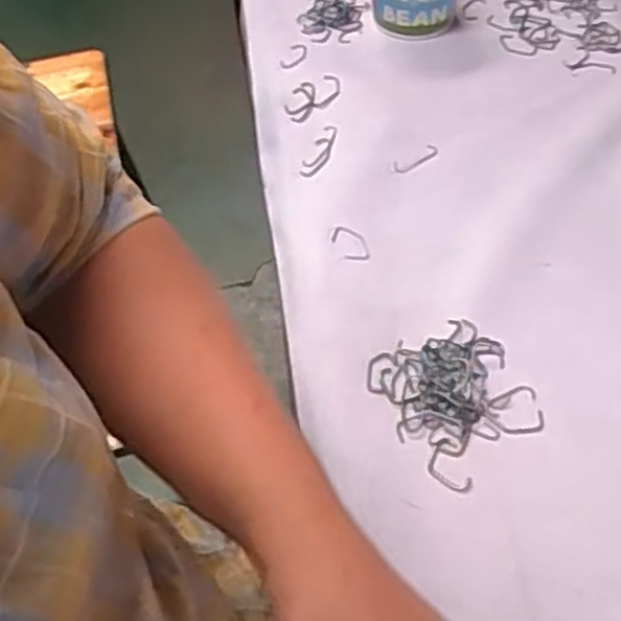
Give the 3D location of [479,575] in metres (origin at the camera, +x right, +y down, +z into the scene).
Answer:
(0.092, 0.138, 0.429)

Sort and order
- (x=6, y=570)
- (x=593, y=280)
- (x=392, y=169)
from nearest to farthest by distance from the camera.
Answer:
(x=6, y=570) → (x=593, y=280) → (x=392, y=169)

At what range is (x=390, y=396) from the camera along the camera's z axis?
0.491 meters

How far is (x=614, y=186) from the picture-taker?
22.60 inches

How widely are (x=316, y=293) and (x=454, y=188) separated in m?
0.146

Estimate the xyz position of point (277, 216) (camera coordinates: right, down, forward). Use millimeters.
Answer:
(-23, -73, 583)

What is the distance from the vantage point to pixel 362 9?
0.735 meters

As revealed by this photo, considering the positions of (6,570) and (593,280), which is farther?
(593,280)

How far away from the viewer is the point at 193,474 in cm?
32.3

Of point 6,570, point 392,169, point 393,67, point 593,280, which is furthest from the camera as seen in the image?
point 393,67

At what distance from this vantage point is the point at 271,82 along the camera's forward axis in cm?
67.5

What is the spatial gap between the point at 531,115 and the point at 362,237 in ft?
0.666

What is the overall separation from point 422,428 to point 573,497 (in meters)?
0.094

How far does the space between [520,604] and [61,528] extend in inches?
10.58

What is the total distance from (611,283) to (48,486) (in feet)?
1.335

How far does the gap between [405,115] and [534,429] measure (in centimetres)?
30.0

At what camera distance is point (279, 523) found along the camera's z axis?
0.978 feet

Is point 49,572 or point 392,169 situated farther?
point 392,169

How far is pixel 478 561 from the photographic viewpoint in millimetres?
432

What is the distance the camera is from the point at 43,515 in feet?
0.798

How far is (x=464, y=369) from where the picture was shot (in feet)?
1.615

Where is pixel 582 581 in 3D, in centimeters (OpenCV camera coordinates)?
(14.6, 14.1, 42.3)
